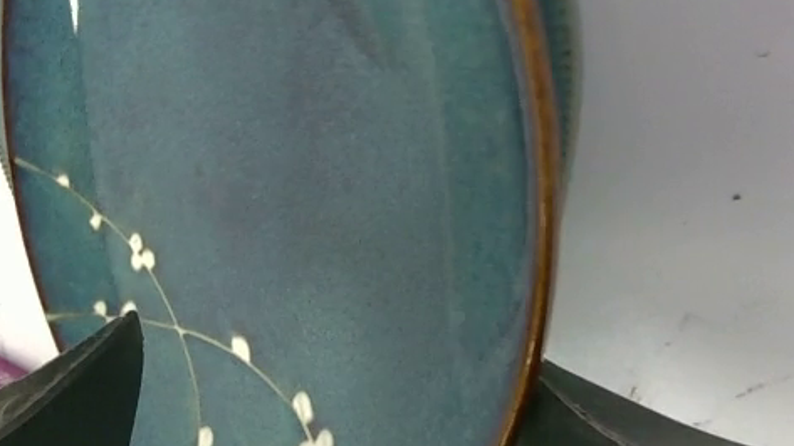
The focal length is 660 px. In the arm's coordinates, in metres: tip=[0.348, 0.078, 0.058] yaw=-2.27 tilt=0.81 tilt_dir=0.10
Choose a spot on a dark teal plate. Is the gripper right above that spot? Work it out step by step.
Dark teal plate: pixel (267, 51)
Going straight down, the gripper lands at: (348, 302)
Error right in the picture ~ -0.033 m
Error up in the picture ~ 0.059 m
Picture right, in the arm's axes = (cos(yaw), sin(yaw)) = (cos(-2.27), sin(-2.27)) = (-0.644, -0.765)
Picture up, in the arm's axes = (-sin(yaw), cos(yaw)) = (0.765, -0.644)
Move = error right * picture right + error up * picture up = -0.033 * (-0.644, -0.765) + 0.059 * (0.765, -0.644) = (0.066, -0.013) m
Goal = tip + move = (0.348, 0.078) + (0.066, -0.013) = (0.414, 0.065) m
Length of the move = sqrt(0.066**2 + (-0.013)**2) = 0.067 m
Lined up (within 0.02 m)? 0.067 >= 0.02, so no
